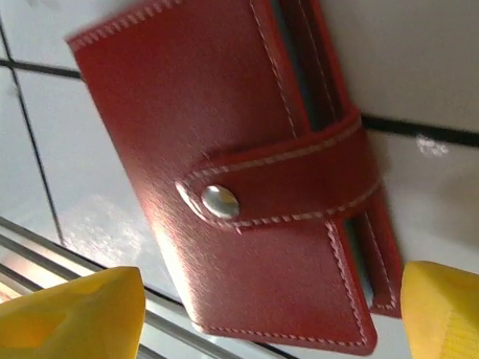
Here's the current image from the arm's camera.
On the wrist camera, does the arm need to shift up or down to be pointed dead at the wallet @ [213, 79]? Tell me briefly. Answer: It's up.
camera to the wallet distance pls
Tell me briefly. Answer: The wallet sits about 99 mm away.
I need to line up with the wallet. How far sideways? Tell me briefly. Answer: That's 13 mm left.
